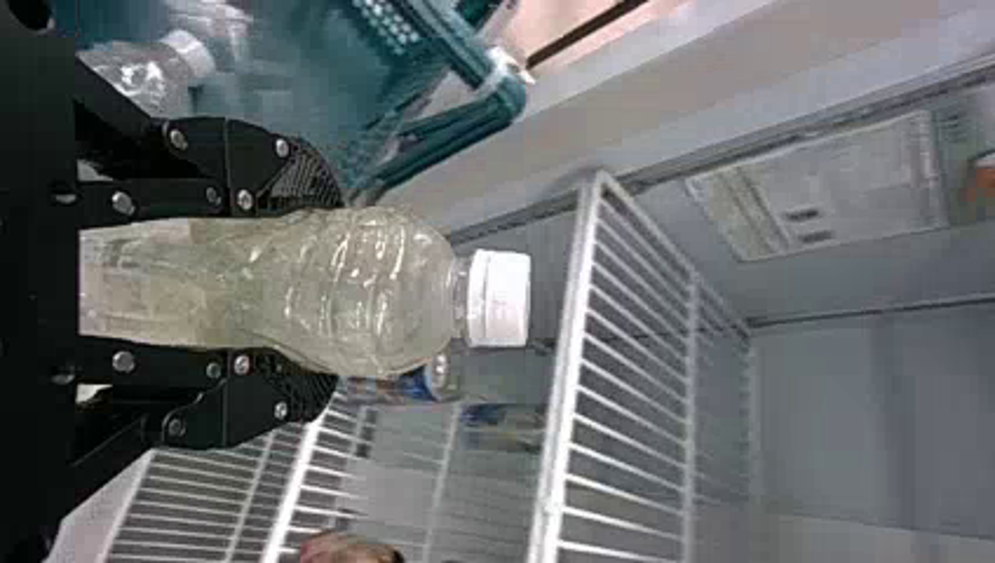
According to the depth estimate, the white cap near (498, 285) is six inches from the camera.
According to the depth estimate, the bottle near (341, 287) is six inches from the camera.
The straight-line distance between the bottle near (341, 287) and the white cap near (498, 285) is two inches.
